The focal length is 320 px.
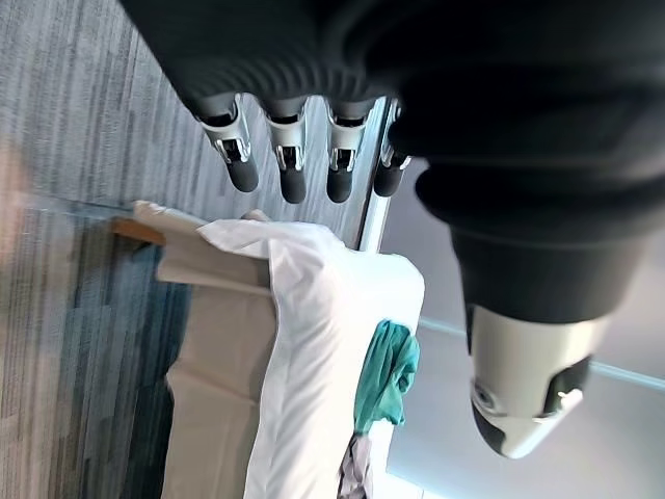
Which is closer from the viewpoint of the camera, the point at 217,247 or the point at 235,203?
the point at 217,247

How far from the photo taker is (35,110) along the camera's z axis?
0.486 m

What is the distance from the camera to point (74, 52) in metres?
0.510

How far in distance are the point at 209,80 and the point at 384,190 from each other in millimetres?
93

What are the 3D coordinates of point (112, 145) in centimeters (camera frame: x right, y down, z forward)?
(-40.9, -22.2, 59.0)

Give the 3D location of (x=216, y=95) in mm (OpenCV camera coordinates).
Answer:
(-32, -46, 87)

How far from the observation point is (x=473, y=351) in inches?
3.44

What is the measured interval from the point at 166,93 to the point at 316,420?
67.9 centimetres

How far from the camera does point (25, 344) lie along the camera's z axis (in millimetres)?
545

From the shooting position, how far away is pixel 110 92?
56.8 cm

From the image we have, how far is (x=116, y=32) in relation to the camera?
0.554 metres

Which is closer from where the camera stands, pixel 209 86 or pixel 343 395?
pixel 209 86

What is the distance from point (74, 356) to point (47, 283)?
6.12 inches

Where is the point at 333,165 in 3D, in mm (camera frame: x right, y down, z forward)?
(-3, -48, 153)

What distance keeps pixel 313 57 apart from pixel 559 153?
0.050 meters

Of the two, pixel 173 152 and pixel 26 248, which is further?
pixel 173 152

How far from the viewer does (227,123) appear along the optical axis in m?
0.128

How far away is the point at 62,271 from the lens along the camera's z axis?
569 millimetres

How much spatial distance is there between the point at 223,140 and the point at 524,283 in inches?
5.21

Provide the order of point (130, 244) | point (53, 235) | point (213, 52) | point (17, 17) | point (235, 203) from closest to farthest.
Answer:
point (213, 52), point (17, 17), point (53, 235), point (130, 244), point (235, 203)

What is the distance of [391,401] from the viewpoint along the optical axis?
22.41 inches

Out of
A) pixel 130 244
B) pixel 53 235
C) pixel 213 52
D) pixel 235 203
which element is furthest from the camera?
pixel 235 203

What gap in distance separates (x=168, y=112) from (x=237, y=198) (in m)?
0.275
